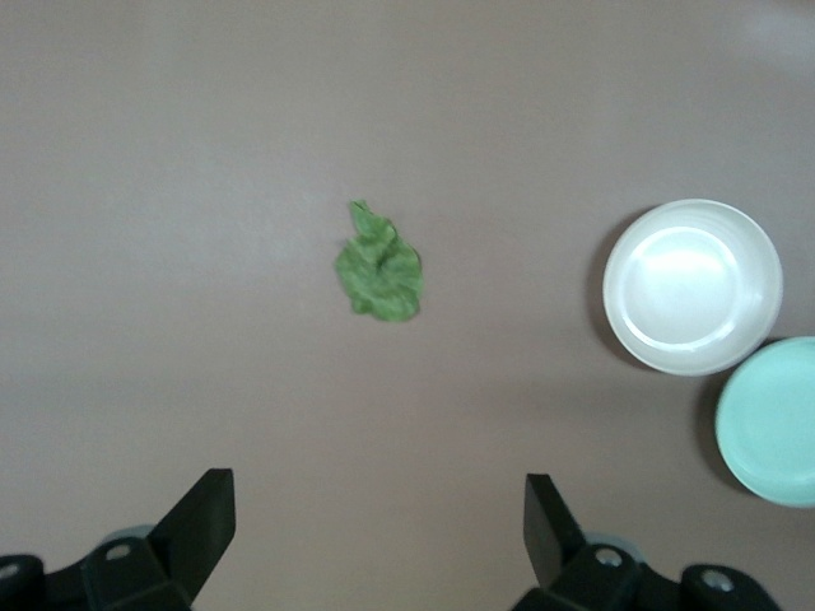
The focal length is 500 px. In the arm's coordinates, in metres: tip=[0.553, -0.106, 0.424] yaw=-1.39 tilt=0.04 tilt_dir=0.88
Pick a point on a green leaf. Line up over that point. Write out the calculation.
Green leaf: pixel (377, 266)
Spot straight below the gripper: (413, 342)
Error right in the picture ≈ -0.040 m
Error up in the picture ≈ 0.092 m
Picture right, in the arm's axes = (cos(yaw), sin(yaw)) = (cos(-1.39), sin(-1.39)) = (0.180, -0.984)
Picture up, in the arm's axes = (-sin(yaw), cos(yaw)) = (0.984, 0.180)
Move = error right * picture right + error up * picture up = -0.040 * (0.180, -0.984) + 0.092 * (0.984, 0.180) = (0.083, 0.056) m
Goal = tip + move = (0.553, -0.106) + (0.083, 0.056) = (0.636, -0.050) m
Length of the move = sqrt(0.083^2 + 0.056^2) = 0.100 m
Lined up before moving (within 0.02 m)? 0.100 >= 0.02, so no
